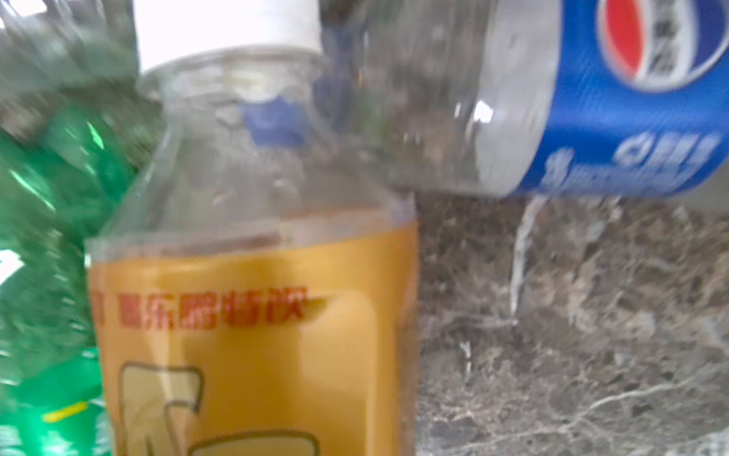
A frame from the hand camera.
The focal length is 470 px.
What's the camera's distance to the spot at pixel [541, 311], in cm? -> 17.5 cm
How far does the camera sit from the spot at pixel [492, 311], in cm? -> 17.3 cm
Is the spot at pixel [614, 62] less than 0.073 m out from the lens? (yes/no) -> No
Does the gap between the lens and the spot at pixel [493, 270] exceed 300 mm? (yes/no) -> No
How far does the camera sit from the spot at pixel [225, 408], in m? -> 0.056 m
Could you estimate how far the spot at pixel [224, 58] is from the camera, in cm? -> 7.2 cm
